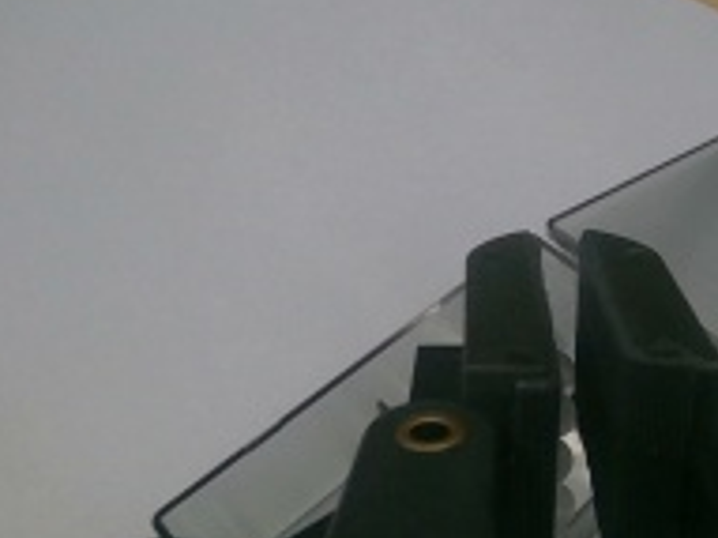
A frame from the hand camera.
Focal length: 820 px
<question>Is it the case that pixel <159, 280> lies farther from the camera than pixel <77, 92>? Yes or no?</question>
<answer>no</answer>
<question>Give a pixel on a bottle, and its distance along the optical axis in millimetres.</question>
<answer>not in the image</answer>
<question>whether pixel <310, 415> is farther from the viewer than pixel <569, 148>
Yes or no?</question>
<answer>no</answer>
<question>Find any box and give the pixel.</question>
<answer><280, 457></answer>
